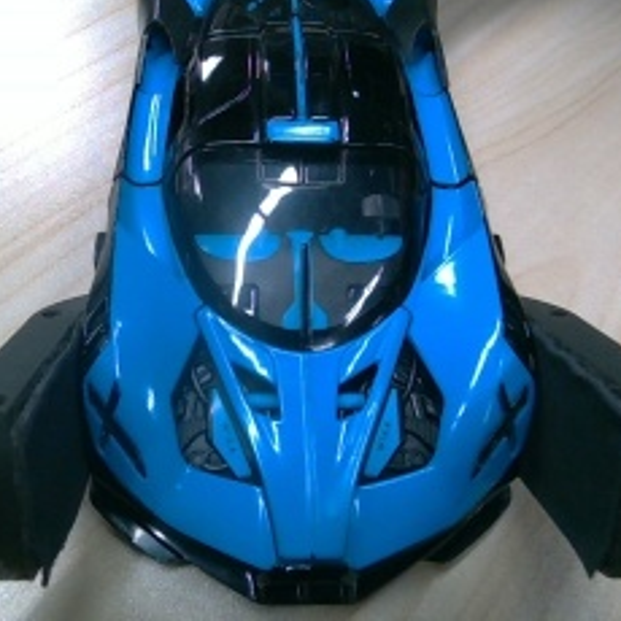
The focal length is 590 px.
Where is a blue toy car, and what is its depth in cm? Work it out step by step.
Location: (309, 384)
Opposite edges: (95, 287), (511, 287)
Size in the image = 511 − 95 = 416 px
Real size ≈ 5.9 cm
Depth = focal length × real size / size in the image = 590 × 5.9 / 416 = 8.4 cm
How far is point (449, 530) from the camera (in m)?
0.08
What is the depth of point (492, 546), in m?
0.10
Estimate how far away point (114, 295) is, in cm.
8.2
